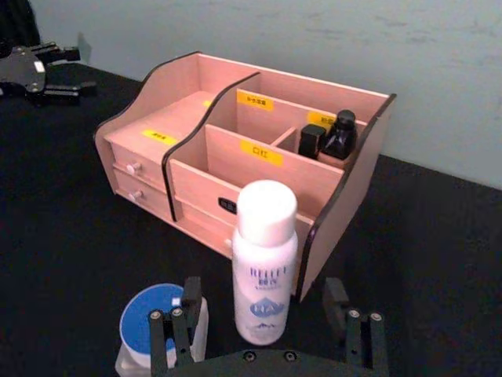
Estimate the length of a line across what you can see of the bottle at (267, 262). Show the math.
True size: about 4.1 cm
Edge pixels: (232, 262), (295, 262)
Size in the image = 295 - 232 = 63 px
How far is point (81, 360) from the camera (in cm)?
24.6
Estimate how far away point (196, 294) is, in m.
0.146
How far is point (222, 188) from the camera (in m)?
0.282
